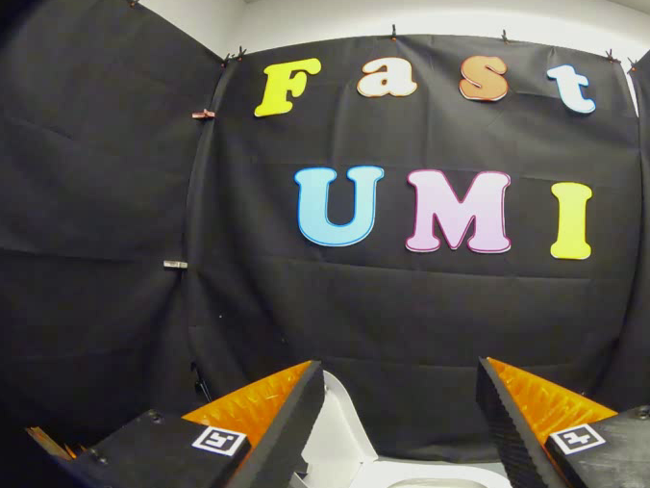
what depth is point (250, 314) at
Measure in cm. 118 centimetres.
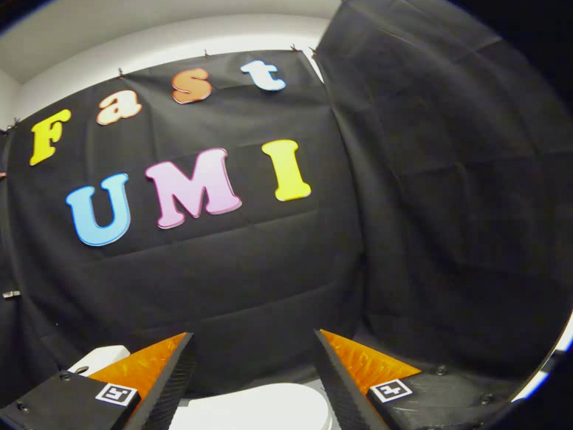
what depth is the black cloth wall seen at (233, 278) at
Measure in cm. 90 centimetres.
